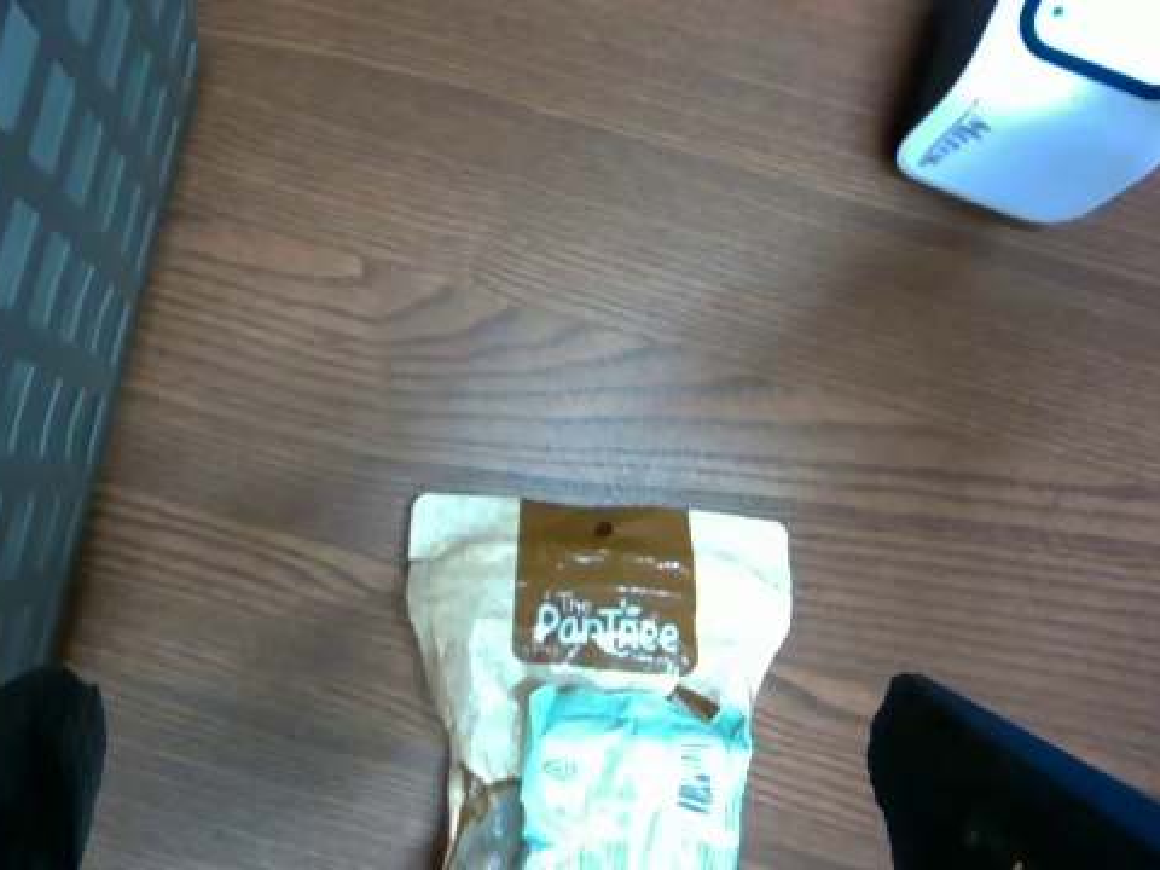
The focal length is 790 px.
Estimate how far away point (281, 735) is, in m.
0.320
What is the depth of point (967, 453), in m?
0.349
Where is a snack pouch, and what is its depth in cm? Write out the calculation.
Pixel: (600, 615)
Edges: (428, 682), (760, 682)
Apparent span = 760 - 428 = 332 px
Actual span ≈ 12.9 cm
Depth = focal length · actual span / apparent span = 790 · 12.9 / 332 = 30.7 cm
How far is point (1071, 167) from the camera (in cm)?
31.9
